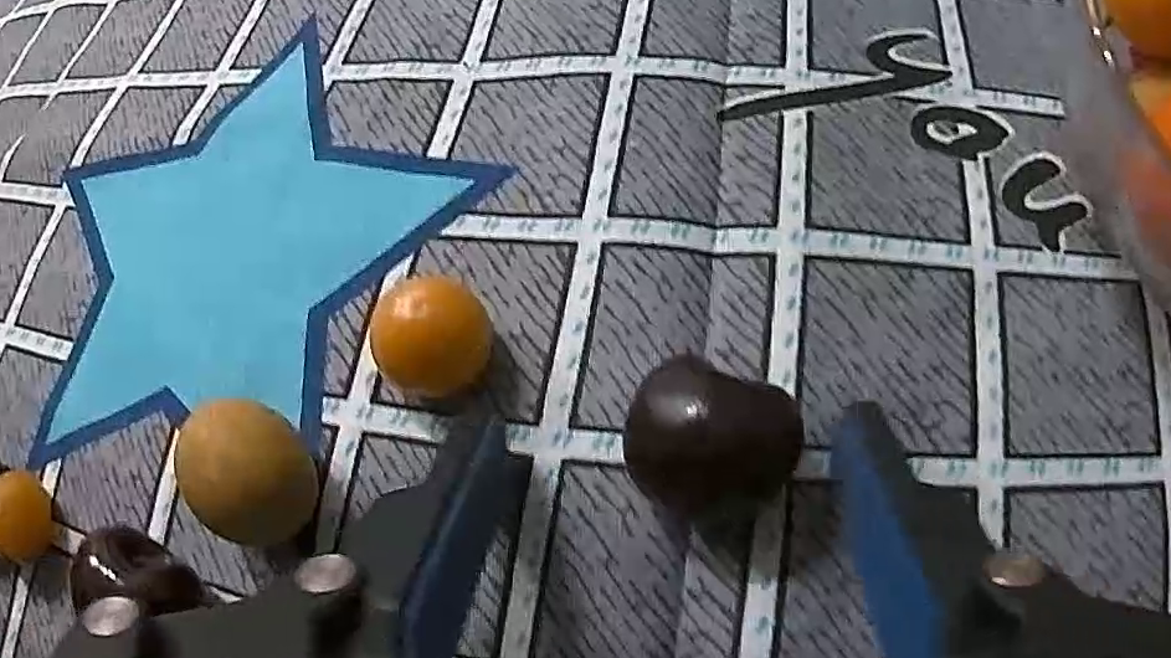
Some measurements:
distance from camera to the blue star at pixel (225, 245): 15.5 centimetres.
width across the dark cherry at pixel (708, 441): 2.6 centimetres.
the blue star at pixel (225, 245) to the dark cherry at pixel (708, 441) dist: 12.1 centimetres.
